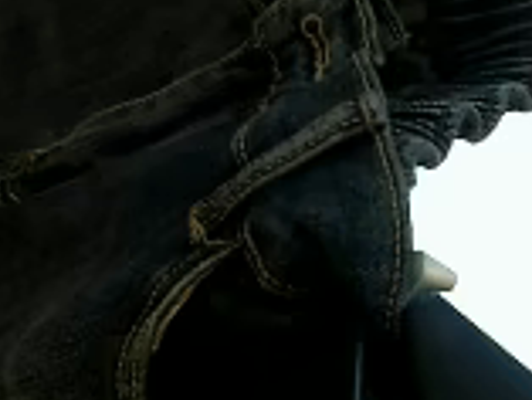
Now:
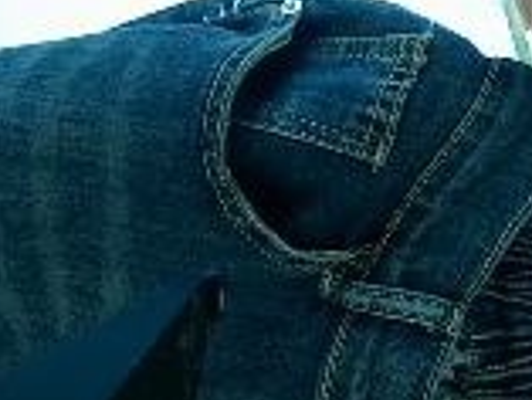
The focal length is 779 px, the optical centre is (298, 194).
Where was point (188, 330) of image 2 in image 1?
on the gripper
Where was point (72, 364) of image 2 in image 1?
on the gripper
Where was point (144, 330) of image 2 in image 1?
on the gripper
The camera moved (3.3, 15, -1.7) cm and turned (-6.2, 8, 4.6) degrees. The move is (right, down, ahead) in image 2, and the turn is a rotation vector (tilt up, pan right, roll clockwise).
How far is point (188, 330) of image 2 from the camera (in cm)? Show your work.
Match in image 1: it moves with the camera, so can't triangulate
Depth: about 14.6 cm
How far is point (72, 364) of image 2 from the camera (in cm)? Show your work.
Match in image 1: it moves with the camera, so can't triangulate
Depth: about 11.7 cm
